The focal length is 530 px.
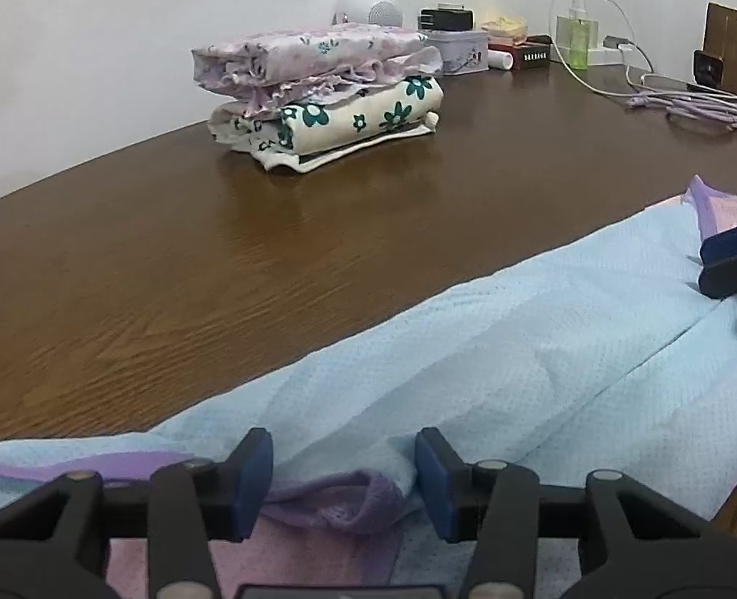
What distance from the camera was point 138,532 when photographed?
0.083 meters

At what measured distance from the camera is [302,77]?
1.218 feet

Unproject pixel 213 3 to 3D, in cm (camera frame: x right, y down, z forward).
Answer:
(-17.2, -34.1, 52.0)

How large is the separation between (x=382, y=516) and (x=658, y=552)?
0.300 ft

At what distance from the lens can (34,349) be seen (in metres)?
0.230

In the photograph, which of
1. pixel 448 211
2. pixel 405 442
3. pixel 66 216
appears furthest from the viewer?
pixel 66 216

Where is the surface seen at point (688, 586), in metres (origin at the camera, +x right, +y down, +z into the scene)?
(0.043, 0.037, 0.053)

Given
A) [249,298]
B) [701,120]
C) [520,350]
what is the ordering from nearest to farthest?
[520,350] < [249,298] < [701,120]

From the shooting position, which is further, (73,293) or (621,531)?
(73,293)

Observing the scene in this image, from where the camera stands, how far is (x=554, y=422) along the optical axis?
0.579 ft

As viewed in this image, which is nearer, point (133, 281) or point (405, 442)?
point (405, 442)

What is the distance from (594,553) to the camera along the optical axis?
0.241ft

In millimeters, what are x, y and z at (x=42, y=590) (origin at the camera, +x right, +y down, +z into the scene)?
(-41, 37, 50)

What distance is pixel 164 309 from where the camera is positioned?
0.254 meters

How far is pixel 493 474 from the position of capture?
0.104 meters

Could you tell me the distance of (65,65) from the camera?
0.441 metres

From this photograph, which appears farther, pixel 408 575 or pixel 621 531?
pixel 408 575

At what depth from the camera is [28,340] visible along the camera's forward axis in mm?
236

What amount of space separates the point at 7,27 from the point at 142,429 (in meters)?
0.461

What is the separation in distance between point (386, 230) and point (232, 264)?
0.092 m

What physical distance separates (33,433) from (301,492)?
12.3 centimetres

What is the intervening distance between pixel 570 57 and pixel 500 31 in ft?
0.447

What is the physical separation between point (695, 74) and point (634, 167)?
0.587m
